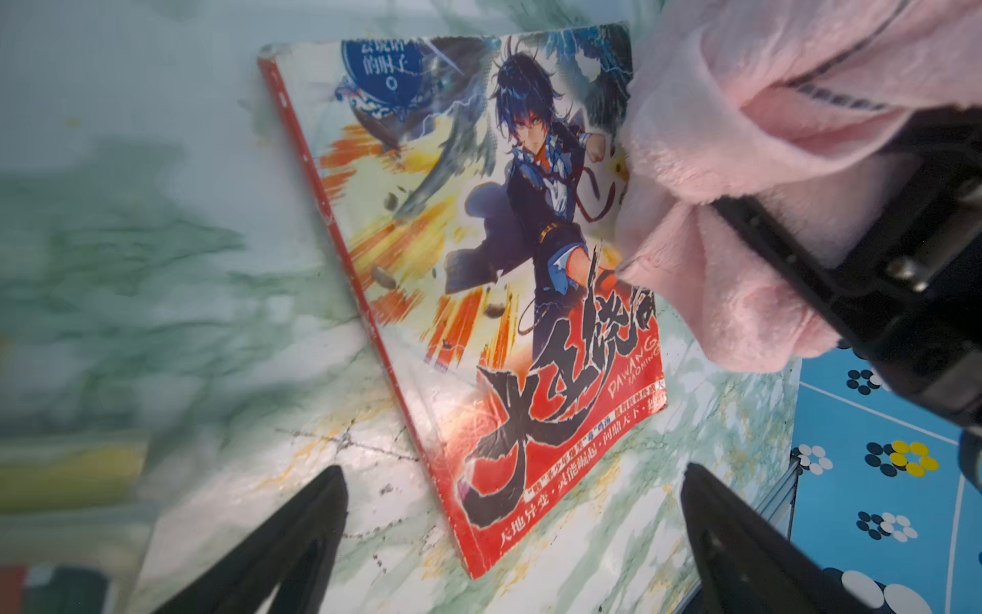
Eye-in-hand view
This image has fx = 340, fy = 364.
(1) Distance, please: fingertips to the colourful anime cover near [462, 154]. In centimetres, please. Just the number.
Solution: 10.5
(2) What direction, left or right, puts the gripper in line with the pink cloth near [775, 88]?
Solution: right
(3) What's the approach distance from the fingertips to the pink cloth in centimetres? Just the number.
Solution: 4.6
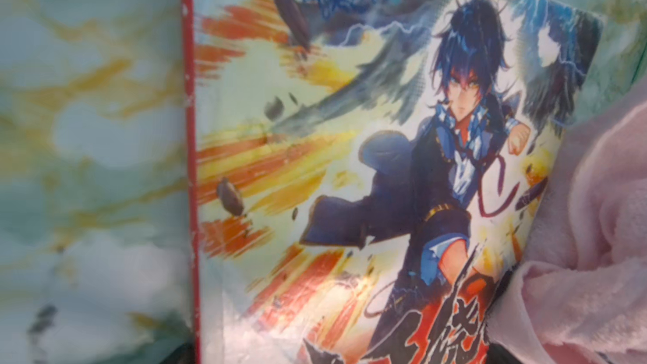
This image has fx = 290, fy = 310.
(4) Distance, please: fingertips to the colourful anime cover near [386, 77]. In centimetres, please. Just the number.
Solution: 8.7
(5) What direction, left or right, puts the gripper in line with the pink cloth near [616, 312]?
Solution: right
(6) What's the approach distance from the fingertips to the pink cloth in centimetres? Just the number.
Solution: 1.5
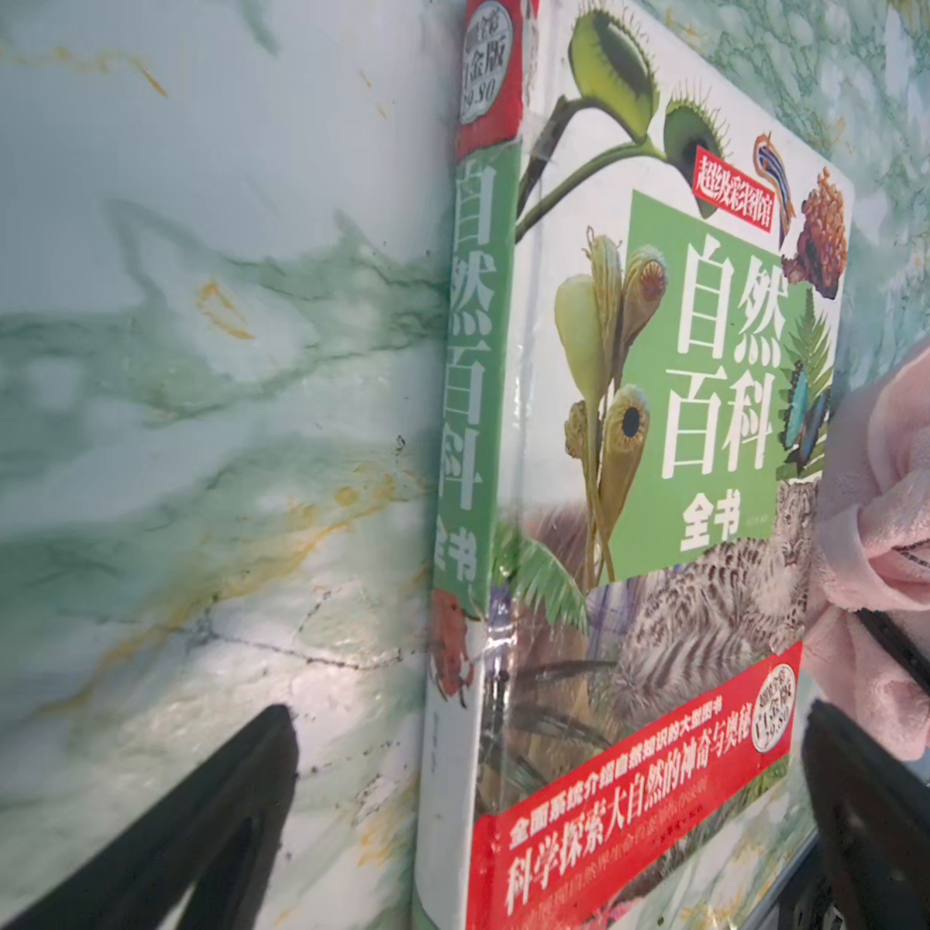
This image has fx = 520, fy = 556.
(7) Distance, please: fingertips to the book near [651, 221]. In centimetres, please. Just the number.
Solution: 12.1
